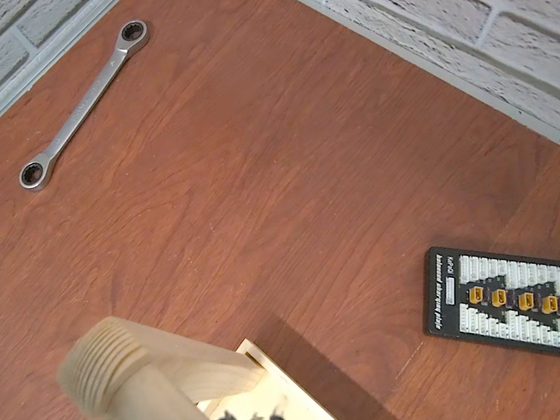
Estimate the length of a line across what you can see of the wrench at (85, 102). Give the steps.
Real span ≈ 22.6 cm
Endpoints: (25, 188), (143, 22)
Apparent span = √((143 − 25)² + (188 − 22)²) = 204 px
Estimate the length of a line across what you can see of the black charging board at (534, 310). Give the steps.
Real span ≈ 6.8 cm
Endpoints: (529, 350), (541, 258)
Apparent span = √((541 − 529)² + (350 − 258)²) = 93 px
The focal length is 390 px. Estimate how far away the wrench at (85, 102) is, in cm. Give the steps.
Distance = focal length × real span ÷ apparent span = 390 × 22.6 ÷ 204 = 43.2 cm
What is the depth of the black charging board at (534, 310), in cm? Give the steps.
Distance = focal length × real span ÷ apparent span = 390 × 6.8 ÷ 93 = 28.5 cm
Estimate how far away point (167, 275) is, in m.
0.37
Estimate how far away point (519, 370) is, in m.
0.30
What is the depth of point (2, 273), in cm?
40.2
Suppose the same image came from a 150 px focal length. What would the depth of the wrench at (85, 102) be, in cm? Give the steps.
Distance = focal length × real span ÷ apparent span = 150 × 22.6 ÷ 204 = 16.6 cm
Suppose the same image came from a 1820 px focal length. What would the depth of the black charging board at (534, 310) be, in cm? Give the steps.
Distance = focal length × real span ÷ apparent span = 1820 × 6.8 ÷ 93 = 133.1 cm
